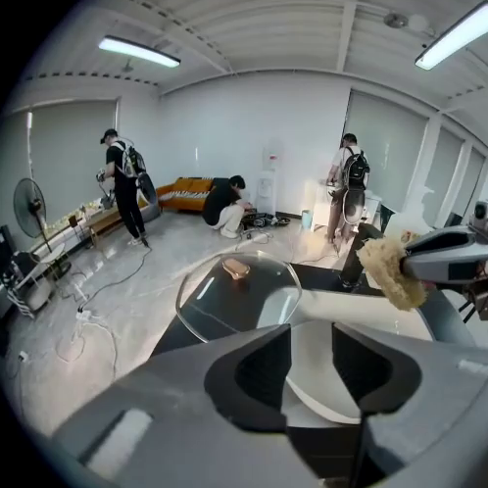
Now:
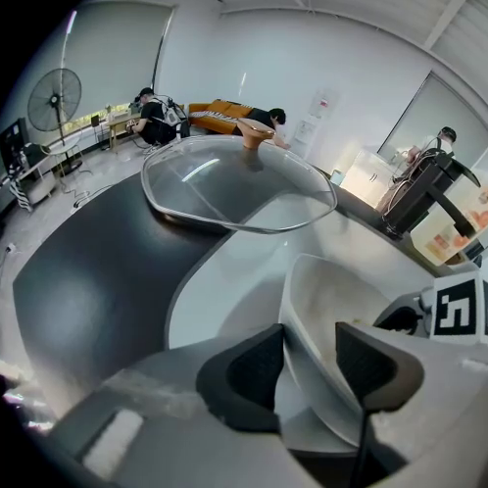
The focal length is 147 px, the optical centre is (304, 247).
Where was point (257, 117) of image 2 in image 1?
[220, 186]
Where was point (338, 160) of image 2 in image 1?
[302, 201]
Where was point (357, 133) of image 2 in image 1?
[309, 172]
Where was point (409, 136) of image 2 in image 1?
hidden
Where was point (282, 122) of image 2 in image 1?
[243, 186]
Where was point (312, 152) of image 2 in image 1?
[277, 202]
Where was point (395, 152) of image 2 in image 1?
hidden
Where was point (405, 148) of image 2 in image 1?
hidden
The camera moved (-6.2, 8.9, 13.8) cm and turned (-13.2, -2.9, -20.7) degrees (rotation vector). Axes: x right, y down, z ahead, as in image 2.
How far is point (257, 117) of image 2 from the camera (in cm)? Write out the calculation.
In image 1: (220, 186)
Lens distortion: too large to triangulate
Depth by eye ≈ 129.8 cm
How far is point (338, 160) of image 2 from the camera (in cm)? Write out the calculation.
In image 1: (302, 201)
Lens distortion: too large to triangulate
Depth by eye ≈ 211.0 cm
